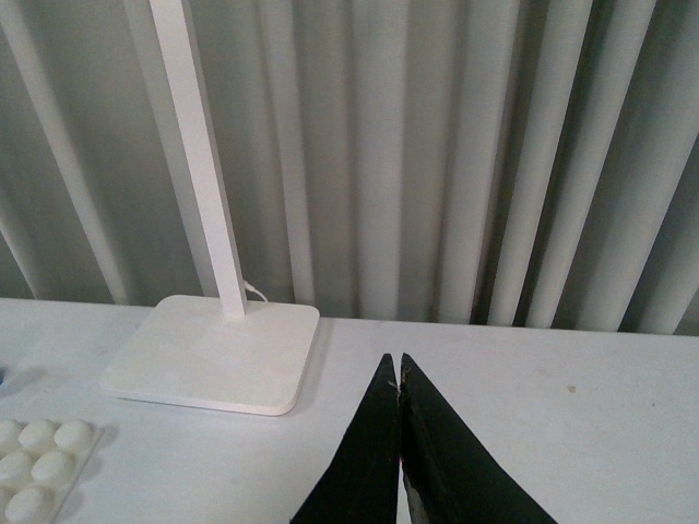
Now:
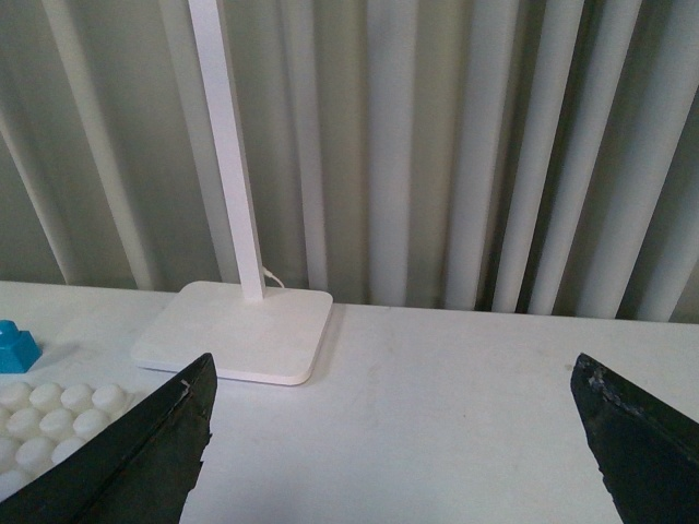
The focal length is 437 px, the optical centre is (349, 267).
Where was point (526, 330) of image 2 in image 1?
[526, 346]
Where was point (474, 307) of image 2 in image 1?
[469, 320]
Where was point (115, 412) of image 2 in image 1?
[80, 451]
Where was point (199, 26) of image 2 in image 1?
[161, 20]
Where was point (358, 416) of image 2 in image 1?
hidden
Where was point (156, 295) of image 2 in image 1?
[130, 310]
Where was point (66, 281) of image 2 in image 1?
[33, 293]
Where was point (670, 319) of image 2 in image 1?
[675, 331]
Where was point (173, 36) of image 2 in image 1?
[136, 29]
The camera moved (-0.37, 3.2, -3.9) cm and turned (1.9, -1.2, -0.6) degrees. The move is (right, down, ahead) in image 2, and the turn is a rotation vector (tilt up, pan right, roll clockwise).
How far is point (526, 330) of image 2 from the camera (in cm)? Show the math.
In image 1: (526, 346)
Lens distortion: small
Without the rotation = (526, 346) rotated by (-1.9, 1.2, 0.6) degrees = (537, 364)
Parallax in y = 364 - 330 = 34 px
Pixels from centre = 364 - 267 = 97 px
Depth = (focal length * move down - pixels from centre * move ahead) / parallax = (437 * 3.2 - 97 * (-3.9)) / 34 = (1398.4 - (-378.3)) / 34 = 1776.7 / 34 = 52.3 cm
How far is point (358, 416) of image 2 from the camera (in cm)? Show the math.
In image 1: hidden, so can't triangulate
Estimated depth: about 41.8 cm
